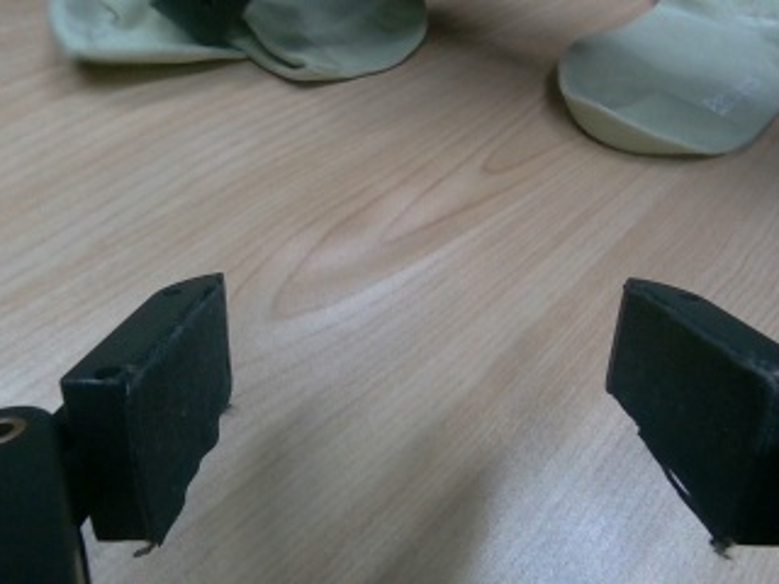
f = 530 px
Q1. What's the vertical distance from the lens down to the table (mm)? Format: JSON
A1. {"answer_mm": 118}

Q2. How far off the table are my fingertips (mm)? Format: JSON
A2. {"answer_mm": 22}

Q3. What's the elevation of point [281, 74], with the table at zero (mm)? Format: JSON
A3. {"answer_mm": 0}

